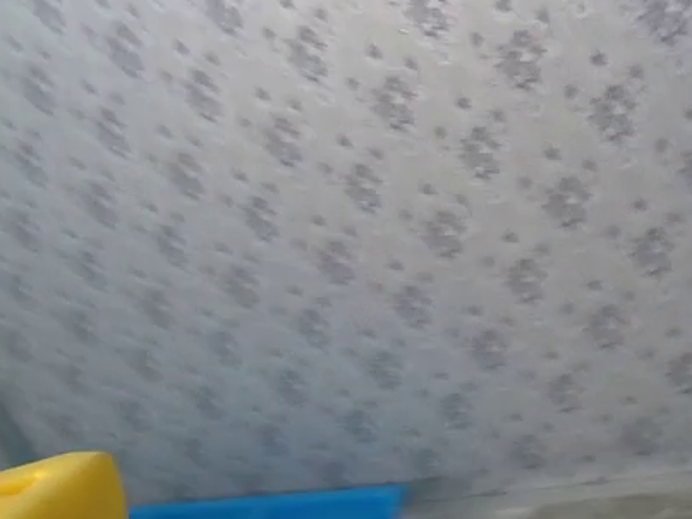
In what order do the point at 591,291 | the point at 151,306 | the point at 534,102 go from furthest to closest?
the point at 151,306, the point at 591,291, the point at 534,102

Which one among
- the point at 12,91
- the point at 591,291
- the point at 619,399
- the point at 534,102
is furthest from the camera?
the point at 12,91

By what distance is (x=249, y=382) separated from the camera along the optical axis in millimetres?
771

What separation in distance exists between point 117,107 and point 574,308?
0.476 metres

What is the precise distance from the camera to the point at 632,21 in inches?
19.06

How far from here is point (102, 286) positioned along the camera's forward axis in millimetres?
778

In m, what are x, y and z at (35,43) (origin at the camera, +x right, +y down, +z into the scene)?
(-0.297, -0.208, 0.665)

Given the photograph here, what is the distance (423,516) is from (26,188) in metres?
0.547

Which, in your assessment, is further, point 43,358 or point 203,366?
point 43,358

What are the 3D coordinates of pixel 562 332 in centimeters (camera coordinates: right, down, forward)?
(20.4, 6.9, 61.8)

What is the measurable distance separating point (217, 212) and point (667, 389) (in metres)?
0.467

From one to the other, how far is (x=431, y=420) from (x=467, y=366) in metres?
0.082

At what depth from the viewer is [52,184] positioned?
2.412 ft

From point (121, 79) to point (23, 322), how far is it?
1.160ft

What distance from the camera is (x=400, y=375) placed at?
699 millimetres

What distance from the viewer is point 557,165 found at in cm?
55.2

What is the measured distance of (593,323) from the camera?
0.604 metres

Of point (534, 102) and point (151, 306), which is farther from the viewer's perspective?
point (151, 306)

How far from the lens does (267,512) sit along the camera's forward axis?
672 mm

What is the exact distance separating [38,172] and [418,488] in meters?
0.531

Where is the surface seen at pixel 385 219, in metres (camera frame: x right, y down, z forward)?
(0.038, -0.038, 0.627)

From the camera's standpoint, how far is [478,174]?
57.8 centimetres

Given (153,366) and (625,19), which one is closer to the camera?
(625,19)
